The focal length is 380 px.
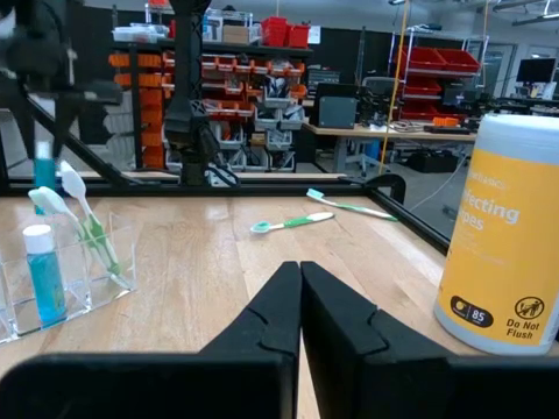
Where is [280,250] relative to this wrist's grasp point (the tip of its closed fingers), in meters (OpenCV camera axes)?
(-0.005, 0.040, 0.429)

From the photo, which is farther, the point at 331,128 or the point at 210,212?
the point at 331,128

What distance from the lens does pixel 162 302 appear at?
396 millimetres

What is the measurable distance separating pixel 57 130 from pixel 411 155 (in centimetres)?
494.0

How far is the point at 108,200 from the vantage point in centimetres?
68.3

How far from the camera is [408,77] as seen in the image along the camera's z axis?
499.8 cm

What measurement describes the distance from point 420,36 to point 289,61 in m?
3.60

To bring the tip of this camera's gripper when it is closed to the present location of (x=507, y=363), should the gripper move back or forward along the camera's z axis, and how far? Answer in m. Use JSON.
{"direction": "back", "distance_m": 0.075}

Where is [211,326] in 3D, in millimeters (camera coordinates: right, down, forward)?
(-68, 115, 365)

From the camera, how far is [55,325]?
1.134 ft

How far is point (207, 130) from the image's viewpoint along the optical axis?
0.71 meters

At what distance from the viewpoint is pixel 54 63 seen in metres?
0.40

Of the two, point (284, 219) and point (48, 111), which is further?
point (284, 219)

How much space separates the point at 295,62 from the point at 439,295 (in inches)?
85.34

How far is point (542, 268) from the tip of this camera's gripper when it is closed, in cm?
30.3

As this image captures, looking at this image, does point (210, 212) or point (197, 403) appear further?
point (210, 212)

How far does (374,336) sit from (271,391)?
0.03 meters

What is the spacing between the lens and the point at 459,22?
17.043ft

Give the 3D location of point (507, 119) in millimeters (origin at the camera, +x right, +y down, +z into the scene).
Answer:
(193, -77, 326)

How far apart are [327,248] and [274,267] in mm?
105

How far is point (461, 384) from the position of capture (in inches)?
1.36

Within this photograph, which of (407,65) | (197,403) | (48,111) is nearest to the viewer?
(197,403)

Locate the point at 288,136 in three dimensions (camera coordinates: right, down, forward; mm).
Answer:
(51, -465, 2408)

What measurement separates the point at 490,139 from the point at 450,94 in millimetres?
5339

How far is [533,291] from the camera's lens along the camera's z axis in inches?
12.98

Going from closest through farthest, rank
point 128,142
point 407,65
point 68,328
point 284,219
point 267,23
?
1. point 68,328
2. point 284,219
3. point 267,23
4. point 128,142
5. point 407,65

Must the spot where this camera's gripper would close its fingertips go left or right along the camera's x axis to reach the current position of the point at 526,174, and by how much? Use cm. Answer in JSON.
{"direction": "right", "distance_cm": 19.1}
